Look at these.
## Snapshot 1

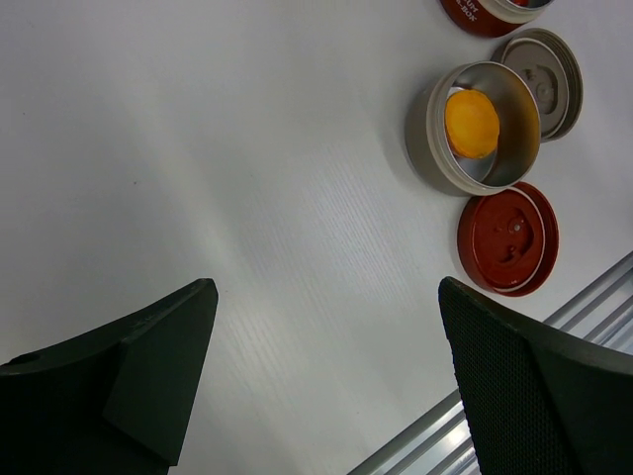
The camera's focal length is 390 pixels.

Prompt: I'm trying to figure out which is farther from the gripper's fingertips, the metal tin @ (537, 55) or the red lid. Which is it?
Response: the metal tin

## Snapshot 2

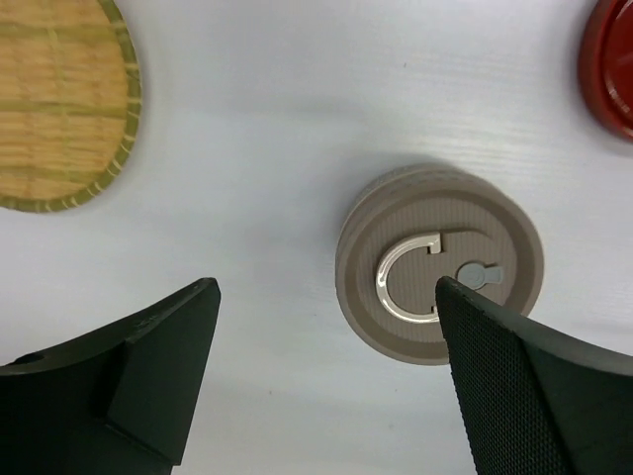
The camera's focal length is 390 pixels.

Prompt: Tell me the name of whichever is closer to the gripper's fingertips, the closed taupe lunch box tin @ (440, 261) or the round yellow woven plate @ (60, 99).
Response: the closed taupe lunch box tin

